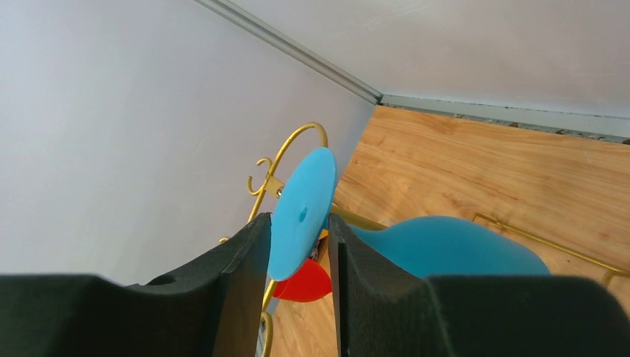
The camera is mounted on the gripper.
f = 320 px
The distance between the lens and point (517,206) is 16.1 inches.
The distance between the lens and point (427,76) is 21.0 inches.
The distance between the lens and point (333,166) is 6.1 inches.
The distance between the lens and point (409,133) is 25.8 inches.
